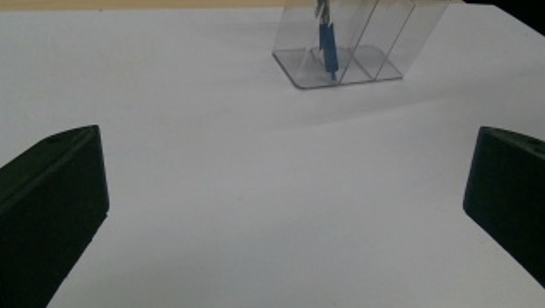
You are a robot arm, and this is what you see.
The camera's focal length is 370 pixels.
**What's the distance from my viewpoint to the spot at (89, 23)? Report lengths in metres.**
0.314 metres

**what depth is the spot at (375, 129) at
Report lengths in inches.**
12.2 inches

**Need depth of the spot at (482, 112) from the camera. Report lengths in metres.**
0.367 metres

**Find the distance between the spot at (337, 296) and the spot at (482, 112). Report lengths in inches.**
10.4 inches

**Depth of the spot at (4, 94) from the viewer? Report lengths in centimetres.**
23.9 centimetres

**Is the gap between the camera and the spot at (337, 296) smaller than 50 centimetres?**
Yes

